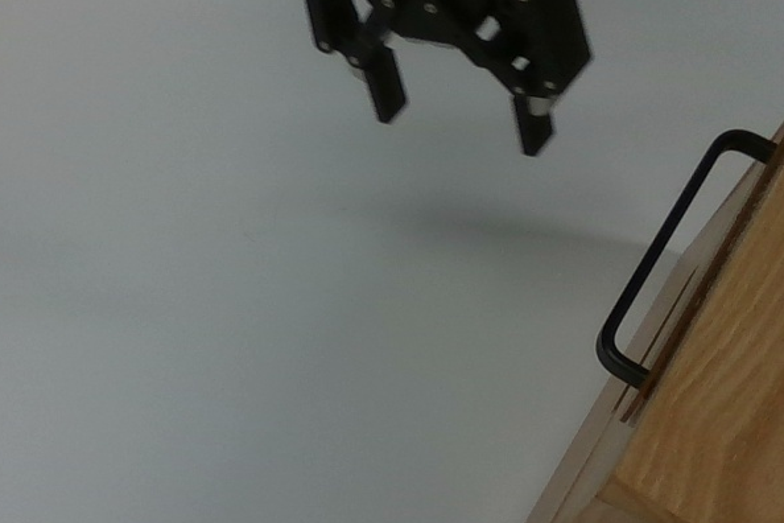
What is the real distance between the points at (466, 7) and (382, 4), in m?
0.044
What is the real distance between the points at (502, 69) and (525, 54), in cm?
2.1
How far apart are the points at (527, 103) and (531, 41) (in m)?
0.045
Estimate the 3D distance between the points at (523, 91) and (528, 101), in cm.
1.2
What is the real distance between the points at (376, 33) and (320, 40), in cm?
5.0
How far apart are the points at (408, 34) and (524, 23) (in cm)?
7.3
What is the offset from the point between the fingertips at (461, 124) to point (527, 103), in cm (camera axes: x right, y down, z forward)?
2.4, -0.3, -5.3
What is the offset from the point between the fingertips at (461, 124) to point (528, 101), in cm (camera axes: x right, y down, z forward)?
2.4, -0.4, -5.5
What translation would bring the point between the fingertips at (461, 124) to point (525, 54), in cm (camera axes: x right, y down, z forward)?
2.3, -2.7, -5.4
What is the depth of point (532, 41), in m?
0.539
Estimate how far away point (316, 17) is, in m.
0.624
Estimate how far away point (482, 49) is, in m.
0.556
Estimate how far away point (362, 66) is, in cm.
63.7
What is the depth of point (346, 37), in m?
0.628
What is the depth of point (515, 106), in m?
0.577
